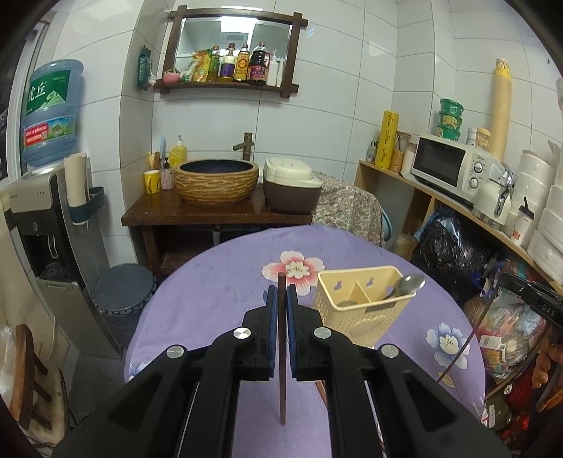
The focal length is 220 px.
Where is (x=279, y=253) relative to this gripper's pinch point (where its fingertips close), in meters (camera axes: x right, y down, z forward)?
(-0.008, 0.011, 0.451)

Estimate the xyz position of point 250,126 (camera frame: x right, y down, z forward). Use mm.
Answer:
(-176, -598, 1057)

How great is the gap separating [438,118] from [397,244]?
2.680ft

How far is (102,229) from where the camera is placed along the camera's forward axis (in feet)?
2.349

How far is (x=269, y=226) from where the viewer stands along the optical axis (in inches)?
34.20

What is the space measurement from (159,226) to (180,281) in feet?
1.708

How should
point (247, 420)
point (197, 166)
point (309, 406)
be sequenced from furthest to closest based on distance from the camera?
1. point (197, 166)
2. point (309, 406)
3. point (247, 420)

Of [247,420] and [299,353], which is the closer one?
[299,353]

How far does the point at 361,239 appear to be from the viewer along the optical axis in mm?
693

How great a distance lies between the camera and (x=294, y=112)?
3.524 feet

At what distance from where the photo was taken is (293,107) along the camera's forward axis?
3.474 ft

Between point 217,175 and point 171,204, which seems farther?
point 171,204

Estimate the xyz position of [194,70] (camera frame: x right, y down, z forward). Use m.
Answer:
(-0.432, -0.808, 0.759)

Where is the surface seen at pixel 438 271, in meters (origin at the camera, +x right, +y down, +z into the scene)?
(0.633, 0.142, 0.704)

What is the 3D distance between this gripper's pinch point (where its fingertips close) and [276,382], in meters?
0.238

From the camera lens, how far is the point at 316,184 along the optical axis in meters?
0.810

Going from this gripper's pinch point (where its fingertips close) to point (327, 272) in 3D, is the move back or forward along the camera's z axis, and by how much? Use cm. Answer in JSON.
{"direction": "forward", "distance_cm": 16.1}

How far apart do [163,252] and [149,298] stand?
27.1cm

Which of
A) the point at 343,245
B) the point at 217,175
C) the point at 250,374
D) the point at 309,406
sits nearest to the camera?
the point at 250,374

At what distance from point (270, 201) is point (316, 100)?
0.725 meters

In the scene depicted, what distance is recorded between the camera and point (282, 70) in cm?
91.5

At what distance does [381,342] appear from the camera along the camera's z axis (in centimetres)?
35.4

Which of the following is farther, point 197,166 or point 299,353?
point 197,166

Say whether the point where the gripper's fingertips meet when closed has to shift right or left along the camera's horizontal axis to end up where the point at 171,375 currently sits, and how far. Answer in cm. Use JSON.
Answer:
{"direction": "left", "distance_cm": 3.3}

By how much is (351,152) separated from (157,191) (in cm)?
116.4

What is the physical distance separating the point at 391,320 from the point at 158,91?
1332 mm

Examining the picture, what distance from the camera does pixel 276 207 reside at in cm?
84.4
